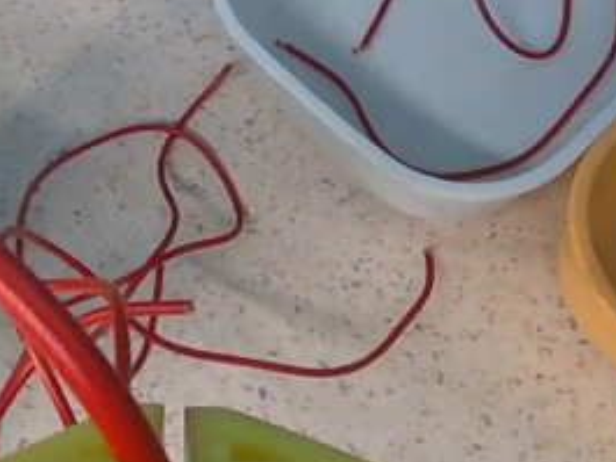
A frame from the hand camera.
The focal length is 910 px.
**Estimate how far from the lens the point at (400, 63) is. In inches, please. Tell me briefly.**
Relative to the camera, the point at (400, 63) sits at a depth of 16.3 in.

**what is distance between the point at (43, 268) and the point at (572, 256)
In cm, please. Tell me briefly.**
distance from the point at (43, 268) to the point at (572, 256) is roughly 20.8 cm

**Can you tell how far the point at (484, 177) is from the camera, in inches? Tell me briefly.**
The distance from the camera to the point at (484, 177) is 15.5 in.

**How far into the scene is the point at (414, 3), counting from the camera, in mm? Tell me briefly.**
In camera coordinates, the point at (414, 3) has a depth of 423 mm.

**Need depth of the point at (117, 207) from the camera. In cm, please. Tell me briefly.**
The point at (117, 207) lies at roughly 39.0 cm from the camera.

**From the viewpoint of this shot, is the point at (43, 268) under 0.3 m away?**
no

